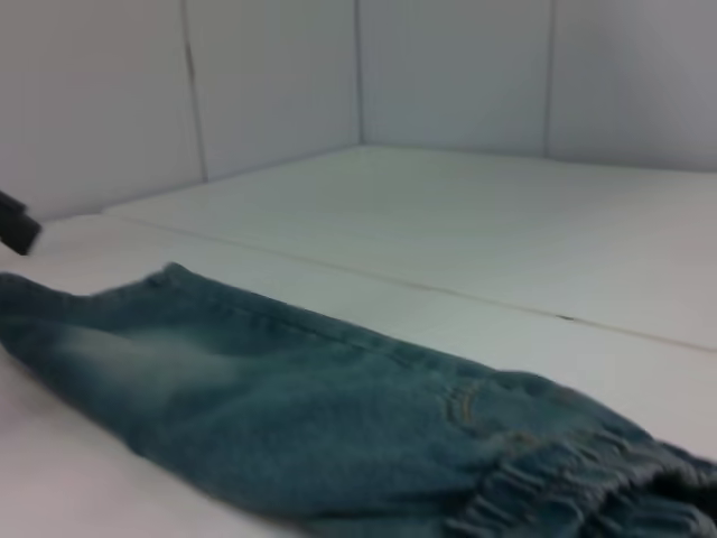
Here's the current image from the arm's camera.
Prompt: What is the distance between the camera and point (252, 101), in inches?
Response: That's 43.6 in.

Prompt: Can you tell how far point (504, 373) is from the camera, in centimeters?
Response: I'd estimate 38.9 cm.

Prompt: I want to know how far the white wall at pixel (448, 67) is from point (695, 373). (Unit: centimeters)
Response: About 86.1 cm apart.

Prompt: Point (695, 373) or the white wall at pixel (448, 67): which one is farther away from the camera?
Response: Farther: the white wall at pixel (448, 67)

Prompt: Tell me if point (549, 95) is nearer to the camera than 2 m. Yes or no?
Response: Yes.

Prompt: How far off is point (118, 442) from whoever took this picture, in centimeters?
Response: The camera is 39.1 cm from point (118, 442).

